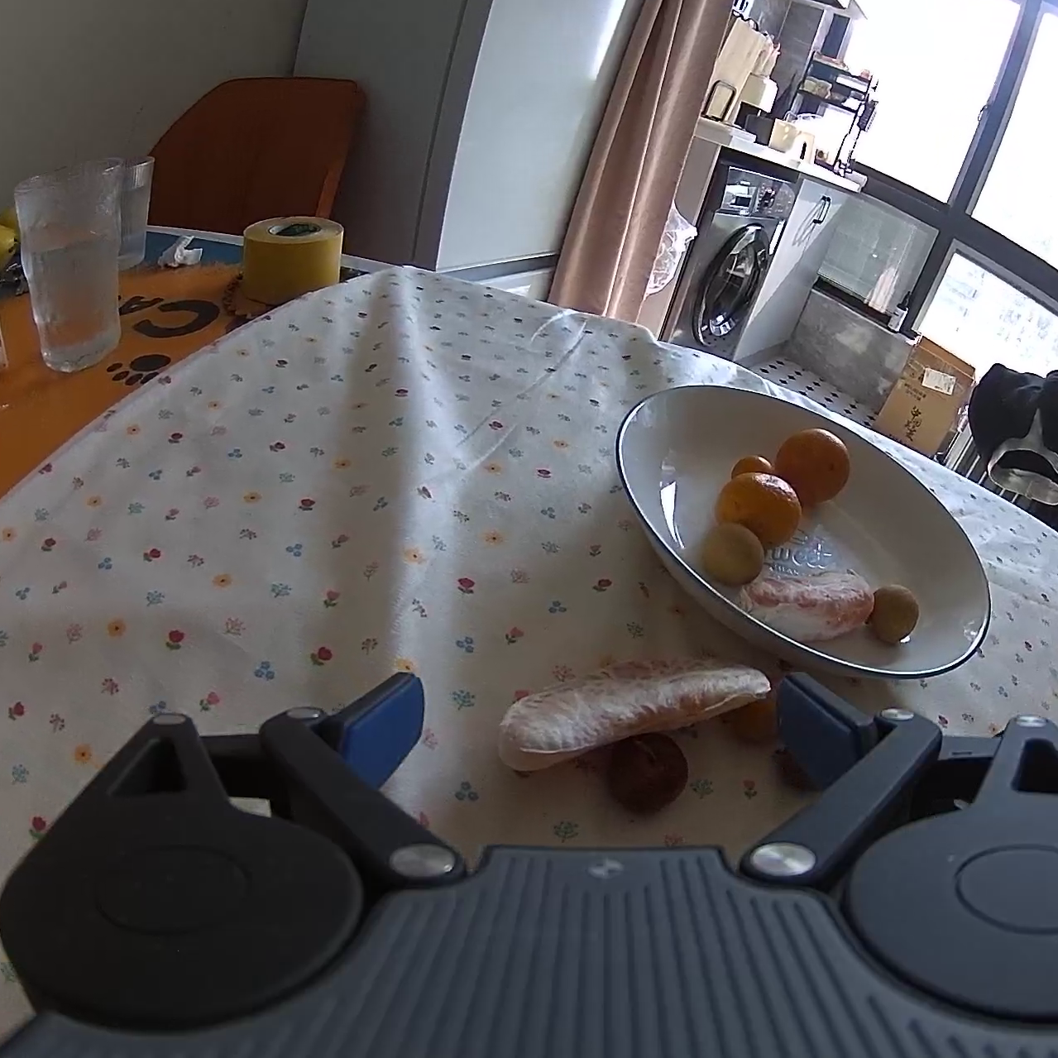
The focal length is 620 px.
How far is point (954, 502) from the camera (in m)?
0.429
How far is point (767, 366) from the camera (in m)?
2.549
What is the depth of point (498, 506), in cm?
27.9
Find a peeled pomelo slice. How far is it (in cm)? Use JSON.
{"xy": [635, 711], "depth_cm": 18.3}
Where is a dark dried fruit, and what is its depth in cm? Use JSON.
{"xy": [648, 773], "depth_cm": 17.9}
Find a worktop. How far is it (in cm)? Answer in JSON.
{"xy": [238, 495], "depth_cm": 23.7}
